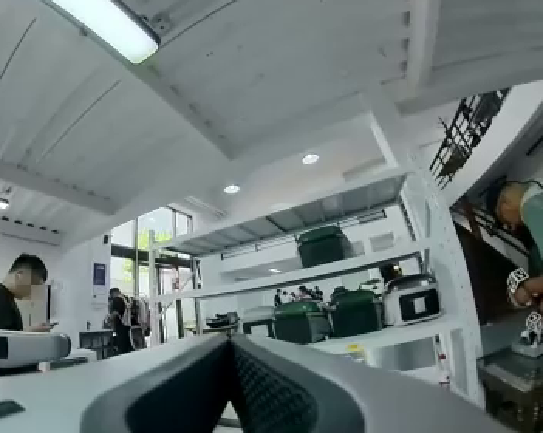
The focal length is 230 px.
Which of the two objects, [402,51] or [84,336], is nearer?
[402,51]

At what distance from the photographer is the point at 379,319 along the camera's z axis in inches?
48.73

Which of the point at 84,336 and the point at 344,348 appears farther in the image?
the point at 84,336

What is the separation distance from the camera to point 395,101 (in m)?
1.85

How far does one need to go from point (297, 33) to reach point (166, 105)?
1066mm

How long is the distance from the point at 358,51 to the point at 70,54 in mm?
2067

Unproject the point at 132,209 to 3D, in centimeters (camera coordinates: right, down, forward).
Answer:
(-189.2, -10.9, 284.7)

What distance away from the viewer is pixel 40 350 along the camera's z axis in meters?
0.11

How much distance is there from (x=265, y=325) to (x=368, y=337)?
68.9cm

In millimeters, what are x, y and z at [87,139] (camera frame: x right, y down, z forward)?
(-1724, -761, 1767)

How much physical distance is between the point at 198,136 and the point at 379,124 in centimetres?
152.3

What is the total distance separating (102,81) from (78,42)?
0.44 meters

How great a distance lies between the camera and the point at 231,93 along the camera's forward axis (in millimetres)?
1788

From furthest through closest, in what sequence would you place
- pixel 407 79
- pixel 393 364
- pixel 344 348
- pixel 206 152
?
pixel 393 364 > pixel 206 152 > pixel 407 79 > pixel 344 348

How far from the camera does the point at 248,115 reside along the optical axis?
2.06m

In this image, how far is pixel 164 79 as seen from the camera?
58.76 inches

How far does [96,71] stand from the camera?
1.23 metres

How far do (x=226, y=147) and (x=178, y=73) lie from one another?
36.58 inches

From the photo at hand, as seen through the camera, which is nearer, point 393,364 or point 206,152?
point 206,152

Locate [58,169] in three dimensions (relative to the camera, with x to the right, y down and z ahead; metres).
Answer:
(-2.379, -0.570, 1.975)

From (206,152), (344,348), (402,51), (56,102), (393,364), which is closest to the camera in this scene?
(344,348)

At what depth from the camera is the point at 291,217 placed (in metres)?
1.70

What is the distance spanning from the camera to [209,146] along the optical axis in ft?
6.79
